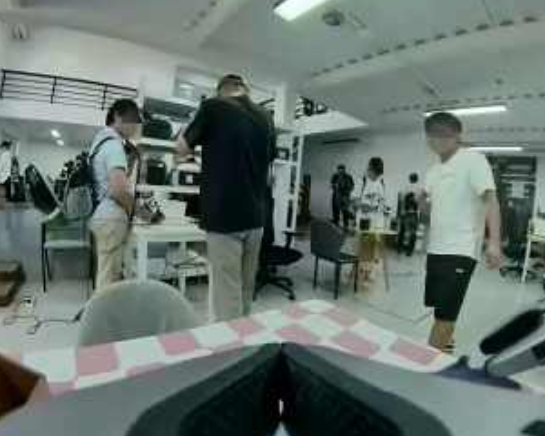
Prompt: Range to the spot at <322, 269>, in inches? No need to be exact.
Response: 150 in

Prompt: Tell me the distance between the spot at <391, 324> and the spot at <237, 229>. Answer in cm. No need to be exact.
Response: 178 cm

